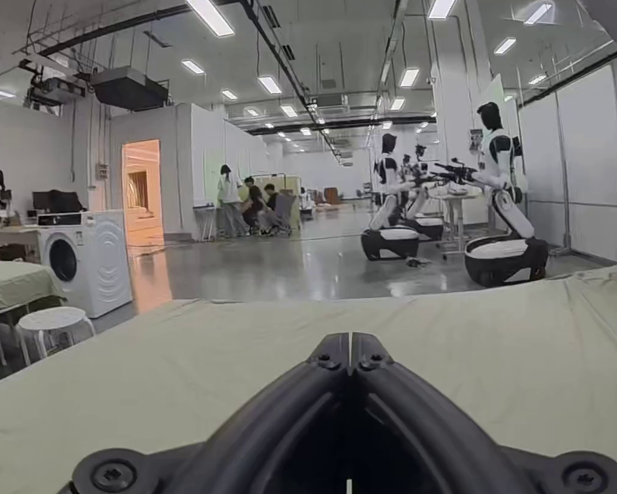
In this photo, does the surface at (467,252) lie less than 400 centimetres from the point the shot was taken from? Reply YES or NO.
YES
Range to the surface at (261,101)? Give it in cm. Digits only.
866
Between the surface at (230,251) and the surface at (369,70), what's closest to the camera?
surface at (230,251)
Please determine how far apart the surface at (261,101) and the surface at (187,27) are. Give it in cm. Digits only.
286
